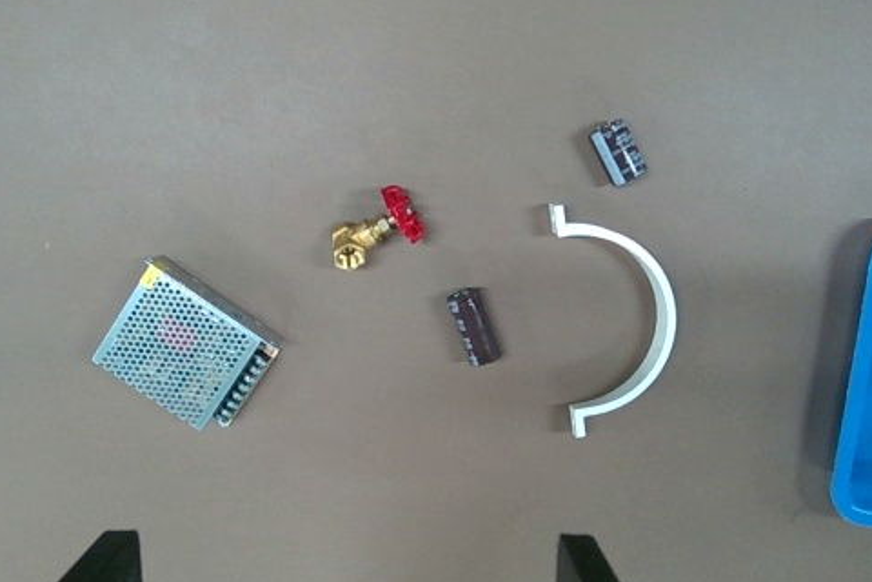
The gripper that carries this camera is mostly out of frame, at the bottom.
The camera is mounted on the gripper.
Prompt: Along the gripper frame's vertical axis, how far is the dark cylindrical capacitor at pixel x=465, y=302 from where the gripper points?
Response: up 28mm

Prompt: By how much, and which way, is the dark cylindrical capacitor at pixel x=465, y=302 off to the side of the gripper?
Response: right 70mm

